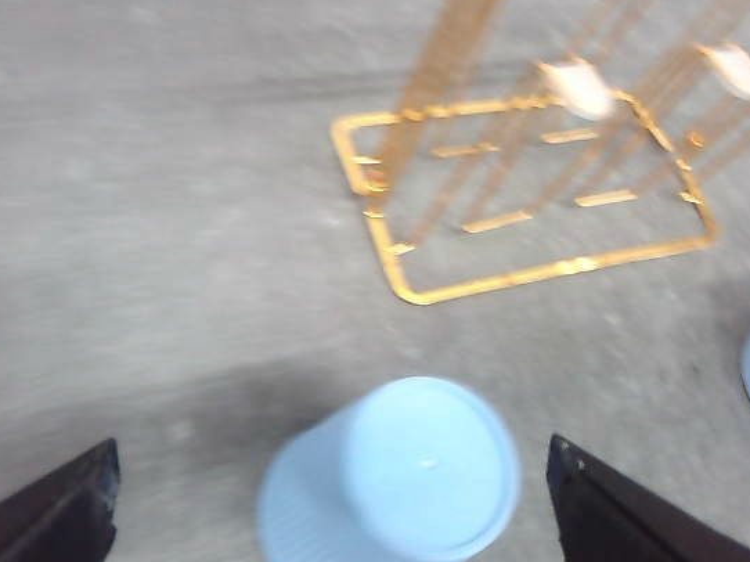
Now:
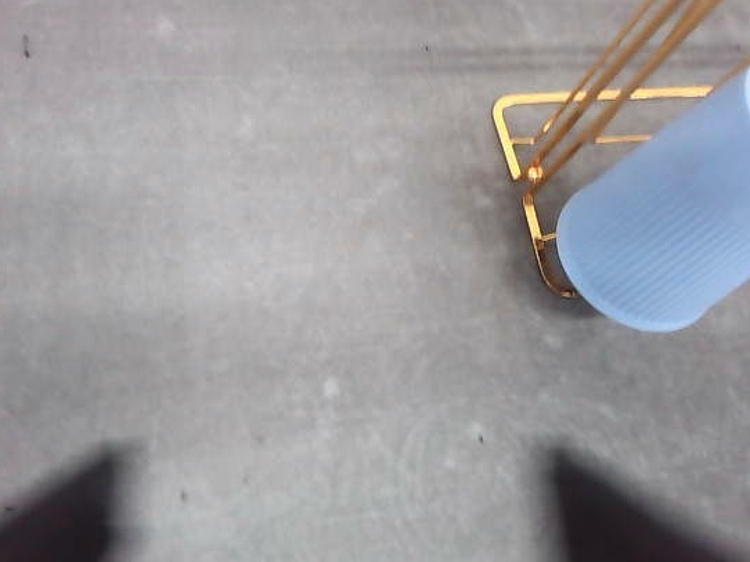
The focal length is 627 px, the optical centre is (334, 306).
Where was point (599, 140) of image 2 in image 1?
[441, 154]
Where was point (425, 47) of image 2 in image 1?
[264, 79]
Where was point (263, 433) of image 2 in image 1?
hidden
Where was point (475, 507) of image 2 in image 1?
hidden
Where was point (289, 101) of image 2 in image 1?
[123, 140]
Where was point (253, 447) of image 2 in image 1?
hidden
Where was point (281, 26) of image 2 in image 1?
[111, 68]
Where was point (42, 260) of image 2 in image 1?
out of view
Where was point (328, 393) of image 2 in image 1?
[177, 435]
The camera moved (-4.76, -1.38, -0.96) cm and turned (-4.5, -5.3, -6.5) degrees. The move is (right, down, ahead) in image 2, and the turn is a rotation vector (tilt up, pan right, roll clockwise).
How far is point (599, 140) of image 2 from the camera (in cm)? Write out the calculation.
In image 1: (441, 154)
Lens distortion: small
With the camera's turn undone = (441, 154) rotated by (4.5, 5.3, 6.5) degrees = (525, 114)
Shift in x = 525 - 599 = -74 px
Pixels from centre = 525 - 334 = 191 px
Depth = (focal length · move right - pixels from centre · move ahead) / shift = (627 · (-4.76) - 191 · (-0.96)) / (-74) = (-2984.52 - (-183.36)) / (-74) = -2801.16 / (-74) = 37.9 cm
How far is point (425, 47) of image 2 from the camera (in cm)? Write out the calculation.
In image 1: (264, 79)
Lens distortion: small
With the camera's turn undone = (264, 79) rotated by (4.5, 5.3, 6.5) degrees = (351, 19)
Shift in x = 351 - 425 = -74 px
Pixels from centre = 351 - 334 = 17 px
Depth = (focal length · move right - pixels from centre · move ahead) / shift = (627 · (-4.76) - 17 · (-0.96)) / (-74) = (-2984.52 - (-16.32)) / (-74) = -2968.2 / (-74) = 40.1 cm
